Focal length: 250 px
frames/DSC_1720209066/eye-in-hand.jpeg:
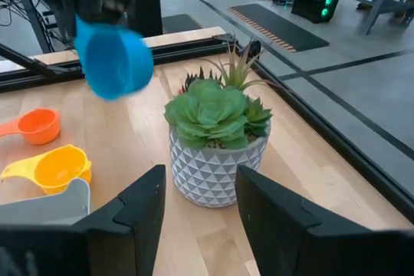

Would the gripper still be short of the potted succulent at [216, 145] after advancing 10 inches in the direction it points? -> No
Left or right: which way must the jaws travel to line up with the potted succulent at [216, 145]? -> Right
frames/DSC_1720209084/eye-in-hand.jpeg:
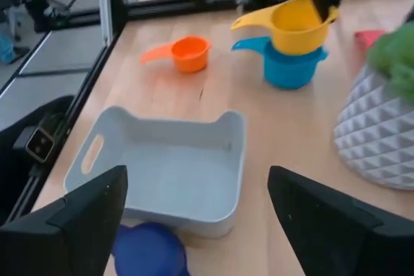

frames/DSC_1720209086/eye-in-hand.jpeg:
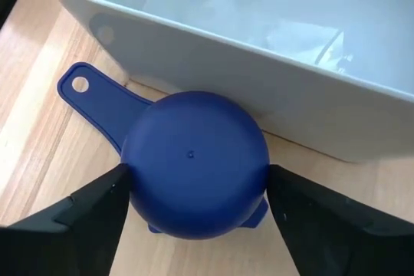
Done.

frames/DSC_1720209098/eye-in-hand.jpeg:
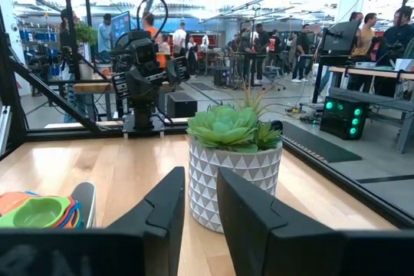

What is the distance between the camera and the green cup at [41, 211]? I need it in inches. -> 10.8 inches
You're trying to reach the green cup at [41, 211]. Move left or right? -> Left
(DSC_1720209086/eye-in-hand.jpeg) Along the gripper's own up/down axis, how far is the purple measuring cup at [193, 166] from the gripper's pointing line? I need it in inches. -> Up: 0.4 inches
